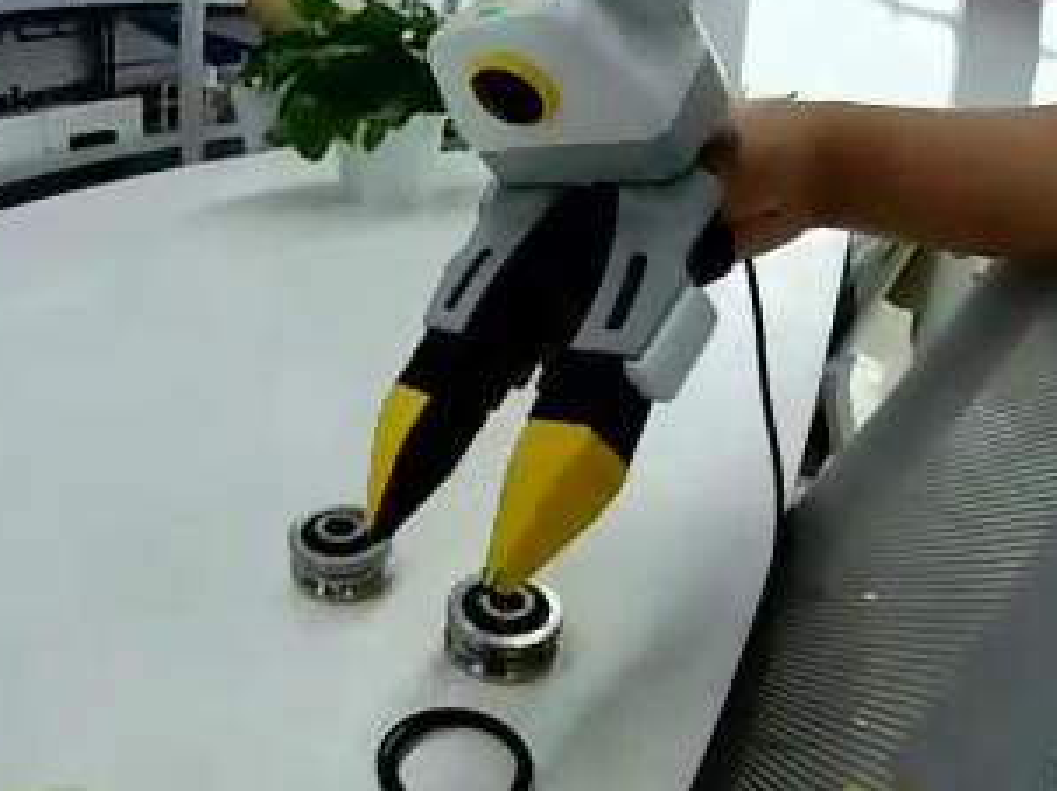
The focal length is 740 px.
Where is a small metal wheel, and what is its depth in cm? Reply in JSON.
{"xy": [341, 561], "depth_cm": 27.2}
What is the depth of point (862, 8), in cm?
403.0
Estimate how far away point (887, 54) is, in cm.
407.6
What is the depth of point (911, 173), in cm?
25.1
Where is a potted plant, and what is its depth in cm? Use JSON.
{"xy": [348, 78], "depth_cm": 83.2}
